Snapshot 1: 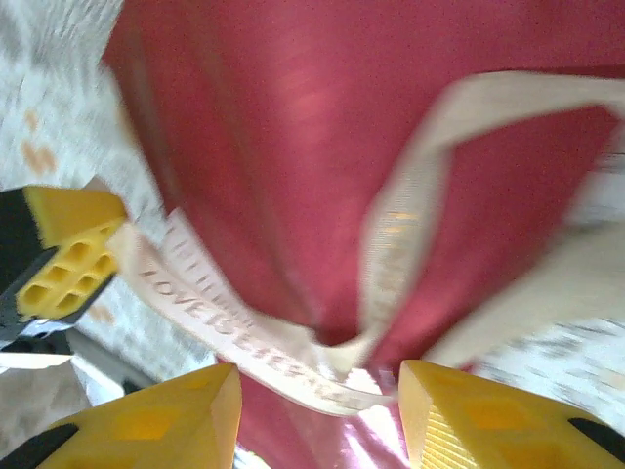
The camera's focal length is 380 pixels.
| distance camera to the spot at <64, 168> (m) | 0.371 |
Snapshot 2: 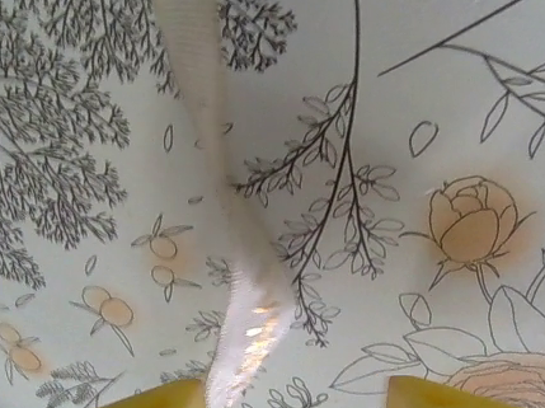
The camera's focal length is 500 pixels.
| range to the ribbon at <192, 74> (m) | 0.091 |
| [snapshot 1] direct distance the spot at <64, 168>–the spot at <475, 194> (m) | 0.386 |
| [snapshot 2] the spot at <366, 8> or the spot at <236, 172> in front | spot at <366, 8> |
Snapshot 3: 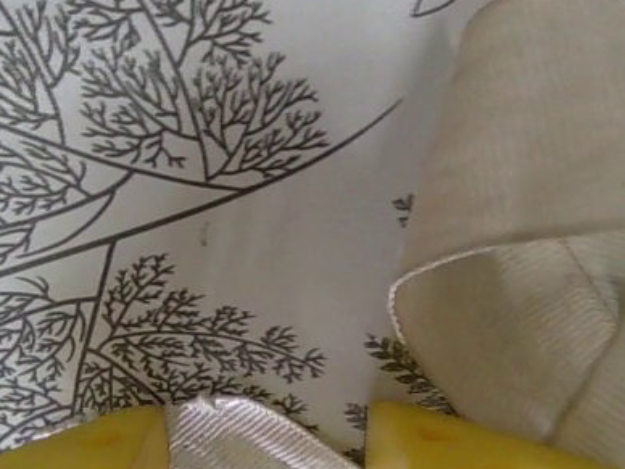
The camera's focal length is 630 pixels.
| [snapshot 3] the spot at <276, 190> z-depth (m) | 0.079 |
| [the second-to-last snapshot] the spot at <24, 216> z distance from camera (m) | 0.122 |
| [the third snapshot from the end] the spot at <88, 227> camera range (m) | 0.168 |
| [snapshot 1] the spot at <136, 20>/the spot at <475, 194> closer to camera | spot at <475, 194> |
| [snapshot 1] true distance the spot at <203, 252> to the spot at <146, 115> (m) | 0.099 |
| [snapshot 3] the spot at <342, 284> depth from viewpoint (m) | 0.085 |
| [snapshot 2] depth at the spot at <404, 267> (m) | 0.102 |
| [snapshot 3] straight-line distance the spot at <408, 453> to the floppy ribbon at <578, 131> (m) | 0.041 |
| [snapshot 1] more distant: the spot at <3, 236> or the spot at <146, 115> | spot at <146, 115> |
